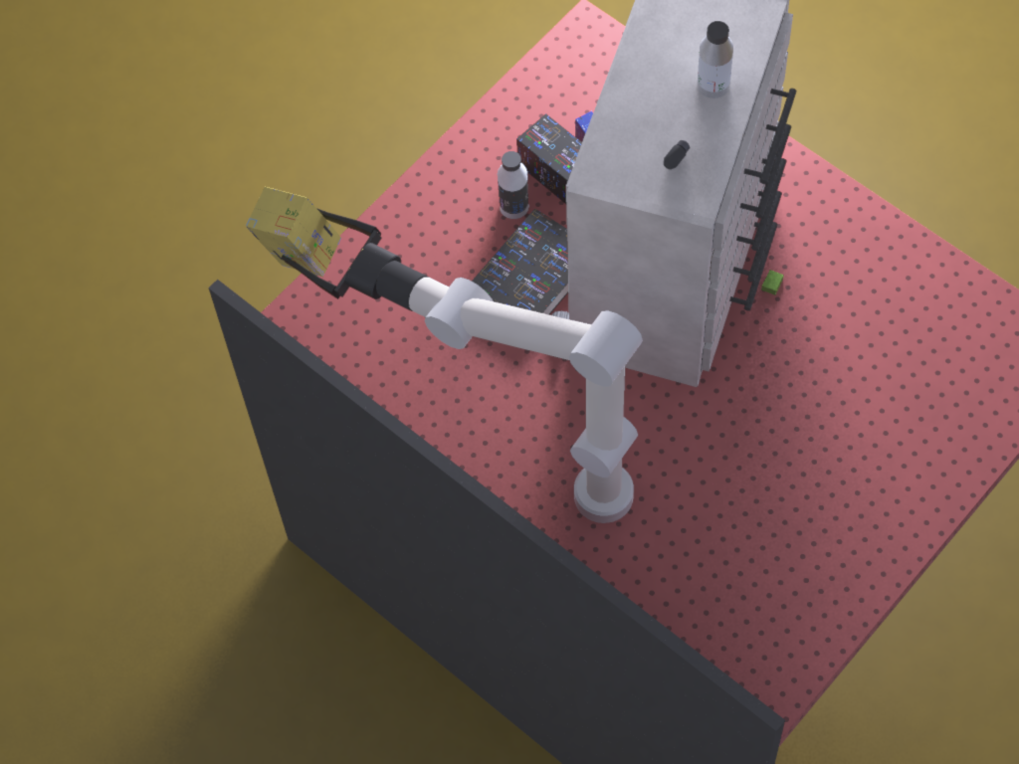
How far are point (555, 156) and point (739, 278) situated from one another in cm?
34.9

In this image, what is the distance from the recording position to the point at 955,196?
14.585ft

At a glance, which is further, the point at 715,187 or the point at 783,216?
the point at 783,216

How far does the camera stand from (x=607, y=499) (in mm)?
3245

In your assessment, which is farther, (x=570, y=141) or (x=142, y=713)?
(x=142, y=713)

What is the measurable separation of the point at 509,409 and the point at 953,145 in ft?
5.065

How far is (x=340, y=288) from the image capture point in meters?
3.121

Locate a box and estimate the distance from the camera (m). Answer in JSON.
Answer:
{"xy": [548, 154], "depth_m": 3.489}

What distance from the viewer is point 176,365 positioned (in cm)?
433.0

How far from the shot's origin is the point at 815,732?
3.943 metres

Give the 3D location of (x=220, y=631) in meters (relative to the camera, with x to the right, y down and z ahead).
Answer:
(-0.535, 0.462, 4.071)

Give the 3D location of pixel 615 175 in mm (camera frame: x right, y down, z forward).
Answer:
(145, -282, 3004)

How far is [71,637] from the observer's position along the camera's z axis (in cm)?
407.6

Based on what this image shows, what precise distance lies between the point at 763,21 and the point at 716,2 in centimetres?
7.3

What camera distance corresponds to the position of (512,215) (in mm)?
3517

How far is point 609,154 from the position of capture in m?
3.019

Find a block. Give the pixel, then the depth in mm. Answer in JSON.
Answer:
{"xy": [772, 282], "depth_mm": 3440}

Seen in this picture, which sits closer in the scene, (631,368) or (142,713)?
(631,368)

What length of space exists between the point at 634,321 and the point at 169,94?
171.9 centimetres
